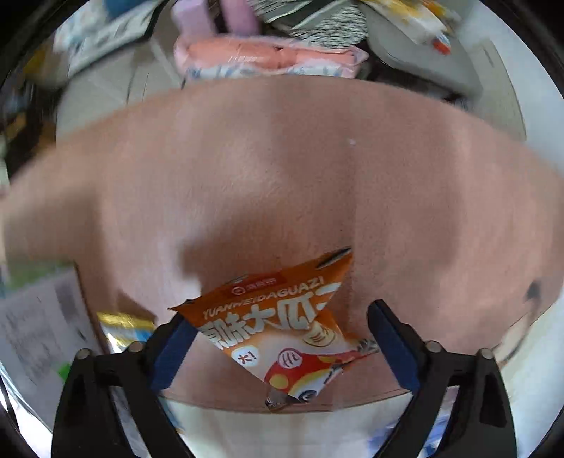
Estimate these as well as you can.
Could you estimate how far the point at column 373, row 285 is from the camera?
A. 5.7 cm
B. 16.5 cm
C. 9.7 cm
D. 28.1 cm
C.
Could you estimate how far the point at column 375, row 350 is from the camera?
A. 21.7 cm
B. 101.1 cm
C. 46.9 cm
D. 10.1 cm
D.
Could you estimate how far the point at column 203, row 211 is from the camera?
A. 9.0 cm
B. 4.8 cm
A.
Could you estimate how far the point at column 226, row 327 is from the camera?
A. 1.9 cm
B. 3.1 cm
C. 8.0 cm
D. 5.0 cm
C.
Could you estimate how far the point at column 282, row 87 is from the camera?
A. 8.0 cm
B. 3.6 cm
A.
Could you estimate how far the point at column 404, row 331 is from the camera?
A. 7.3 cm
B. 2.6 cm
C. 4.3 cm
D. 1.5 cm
A.
